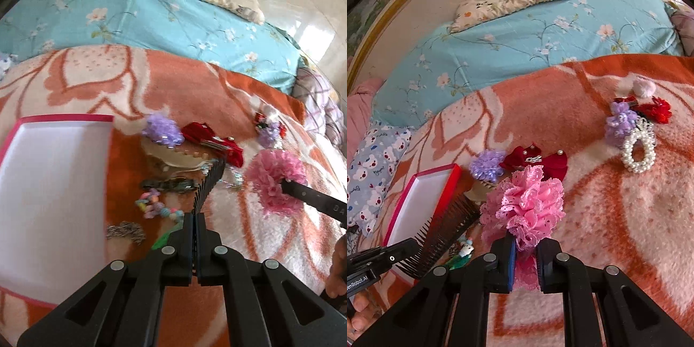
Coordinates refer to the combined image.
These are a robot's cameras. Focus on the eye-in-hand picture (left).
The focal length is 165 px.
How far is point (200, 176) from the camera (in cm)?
26.6
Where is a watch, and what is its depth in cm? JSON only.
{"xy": [168, 184], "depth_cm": 24.5}
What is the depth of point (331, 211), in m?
0.111
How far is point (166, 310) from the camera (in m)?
0.143
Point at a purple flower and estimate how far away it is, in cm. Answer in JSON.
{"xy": [162, 129], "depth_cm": 25.8}
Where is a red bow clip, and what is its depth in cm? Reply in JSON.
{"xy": [214, 141], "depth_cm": 29.7}
